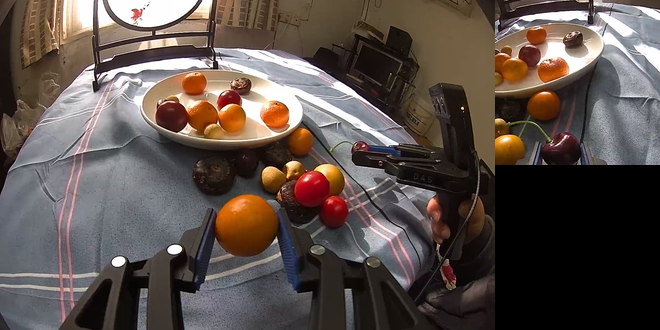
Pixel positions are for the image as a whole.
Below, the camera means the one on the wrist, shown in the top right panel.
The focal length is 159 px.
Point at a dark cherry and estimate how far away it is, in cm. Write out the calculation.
Pixel: (561, 150)
Opposite edges: (547, 164), (577, 139)
Size in the image = sqrt((577 - 547)^2 + (164 - 139)^2) = 39 px
Real size ≈ 2.9 cm
Depth = focal length * real size / size in the image = 159 * 2.9 / 39 = 11.8 cm
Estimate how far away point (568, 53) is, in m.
0.289
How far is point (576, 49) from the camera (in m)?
0.295
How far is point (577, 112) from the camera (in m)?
0.196
